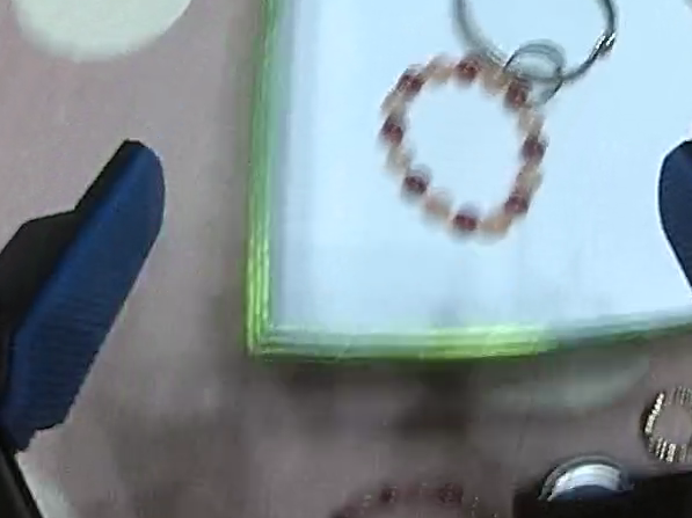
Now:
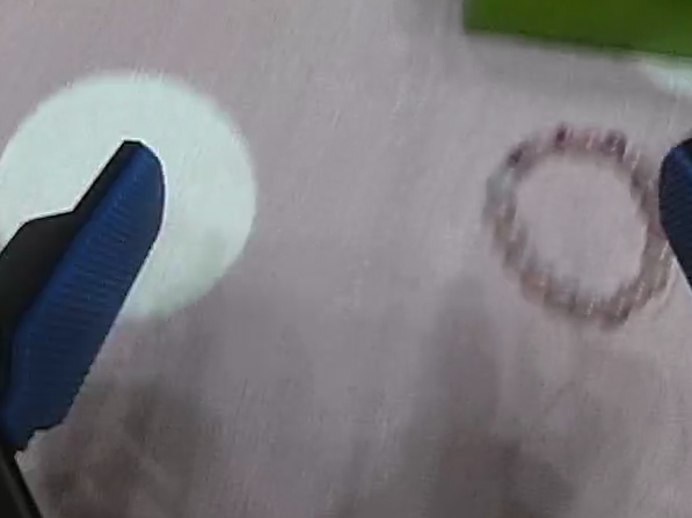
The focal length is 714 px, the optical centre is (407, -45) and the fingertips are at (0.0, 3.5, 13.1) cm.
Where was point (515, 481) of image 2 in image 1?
out of view
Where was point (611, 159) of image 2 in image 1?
[449, 506]
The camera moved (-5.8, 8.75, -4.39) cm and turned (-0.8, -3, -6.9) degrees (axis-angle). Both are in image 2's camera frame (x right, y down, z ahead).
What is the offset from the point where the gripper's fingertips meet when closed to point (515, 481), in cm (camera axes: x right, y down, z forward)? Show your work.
Match in image 1: out of view, so can't triangulate
Depth by eye ~ 13.7 cm
Right of the camera ~ 2.6 cm
Down from the camera ~ 12.8 cm
Offset = (right, down, depth) - fingertips = (2.6, 12.8, 13.7) - (0.0, 3.5, 13.1) = (2.6, 9.3, 0.6) cm
Between the fingers? no
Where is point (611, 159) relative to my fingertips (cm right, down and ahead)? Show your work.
Match in image 1: (449, 506)
Lens distortion: too large to triangulate
Depth by eye ~ 19.7 cm
Right of the camera ~ 6.0 cm
Down from the camera ~ 6.0 cm
Offset = (right, down, depth) - fingertips = (6.0, 6.0, 19.7) - (0.0, 3.5, 13.1) = (6.0, 2.5, 6.6) cm
Between the fingers? no
